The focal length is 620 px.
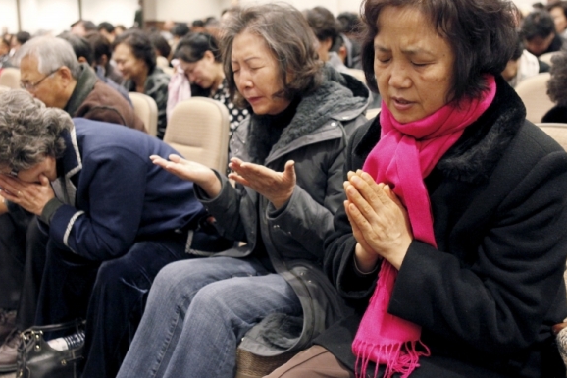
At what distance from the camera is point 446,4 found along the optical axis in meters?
1.10

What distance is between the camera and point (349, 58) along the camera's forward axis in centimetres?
484

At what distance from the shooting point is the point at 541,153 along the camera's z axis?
1.12 meters

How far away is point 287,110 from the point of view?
1874 millimetres

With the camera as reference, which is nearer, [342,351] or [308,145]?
[342,351]

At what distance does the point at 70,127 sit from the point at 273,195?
78 centimetres

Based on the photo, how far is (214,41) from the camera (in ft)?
12.4

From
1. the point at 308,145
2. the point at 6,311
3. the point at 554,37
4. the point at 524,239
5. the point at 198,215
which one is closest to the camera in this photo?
the point at 524,239

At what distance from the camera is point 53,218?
1.87 meters

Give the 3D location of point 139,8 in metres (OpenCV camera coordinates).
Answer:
(-2.98, -3.74, 12.76)

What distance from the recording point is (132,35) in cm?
411

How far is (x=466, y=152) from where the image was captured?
1141 millimetres

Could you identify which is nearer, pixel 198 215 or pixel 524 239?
pixel 524 239

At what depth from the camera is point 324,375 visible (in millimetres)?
1250

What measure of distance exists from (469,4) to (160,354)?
3.66 feet

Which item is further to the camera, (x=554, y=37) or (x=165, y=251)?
(x=554, y=37)

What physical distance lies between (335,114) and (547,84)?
25.2 inches

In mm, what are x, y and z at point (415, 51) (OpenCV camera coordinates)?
(240, -250, 1128)

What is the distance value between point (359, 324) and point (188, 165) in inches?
27.3

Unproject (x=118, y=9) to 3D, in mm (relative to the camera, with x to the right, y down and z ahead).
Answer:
(-3552, -3856, 13205)

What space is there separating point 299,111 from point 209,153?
2.78 feet

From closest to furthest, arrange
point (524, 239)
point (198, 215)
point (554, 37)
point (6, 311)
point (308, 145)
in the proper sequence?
1. point (524, 239)
2. point (308, 145)
3. point (198, 215)
4. point (6, 311)
5. point (554, 37)

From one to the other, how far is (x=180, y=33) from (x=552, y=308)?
20.2ft
